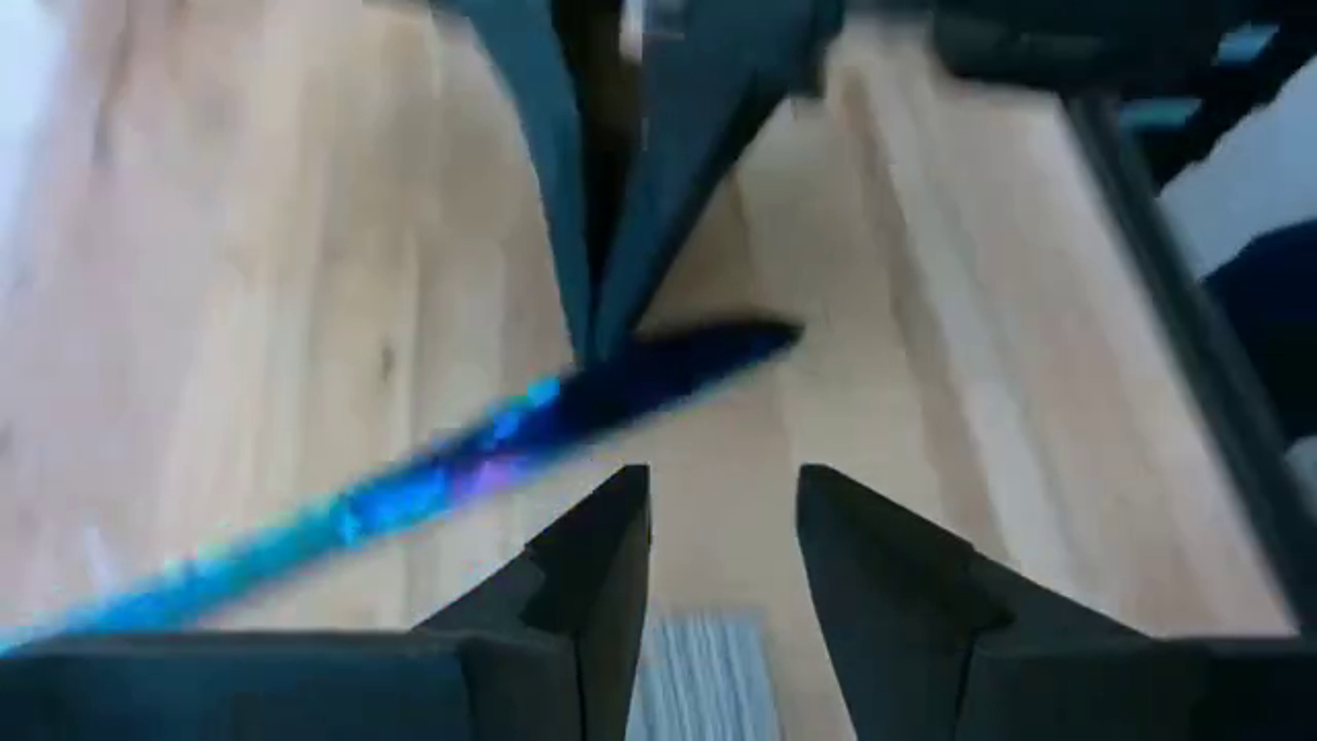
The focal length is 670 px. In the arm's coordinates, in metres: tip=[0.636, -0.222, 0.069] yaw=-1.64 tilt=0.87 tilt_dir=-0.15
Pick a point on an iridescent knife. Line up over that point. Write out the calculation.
Iridescent knife: pixel (591, 402)
Where the gripper would land: (694, 558)
Offset right in the picture ≈ -0.024 m
Offset up in the picture ≈ 0.035 m
Picture right, in the arm's axes = (cos(yaw), sin(yaw)) = (cos(-1.64), sin(-1.64)) = (-0.069, -0.998)
Picture up, in the arm's axes = (-sin(yaw), cos(yaw)) = (0.998, -0.069)
Move = offset right × picture right + offset up × picture up = -0.024 × (-0.069, -0.998) + 0.035 × (0.998, -0.069) = (0.037, 0.022) m
Target = tip + move = (0.636, -0.222) + (0.037, 0.022) = (0.673, -0.200) m
Length of the move = √(0.037² + 0.022²) = 0.043 m
Lined up to begin with (within 0.02 m)? 0.043 ≥ 0.02, so no
